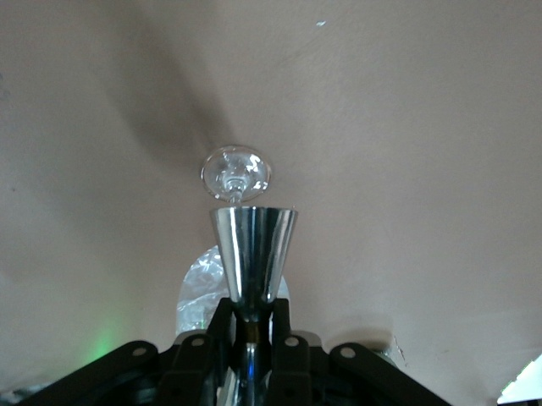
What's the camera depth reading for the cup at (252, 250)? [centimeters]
Roughly 14.1 cm
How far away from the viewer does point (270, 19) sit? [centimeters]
Roughly 22.9 cm
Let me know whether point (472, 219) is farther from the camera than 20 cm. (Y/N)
Y
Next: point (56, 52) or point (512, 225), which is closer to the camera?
Point (56, 52)
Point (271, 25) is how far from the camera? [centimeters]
Roughly 23.2 cm
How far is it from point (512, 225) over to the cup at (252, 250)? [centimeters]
Roughly 42.1 cm
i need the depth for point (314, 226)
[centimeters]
Roughly 38.9 cm
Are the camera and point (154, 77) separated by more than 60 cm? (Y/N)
N
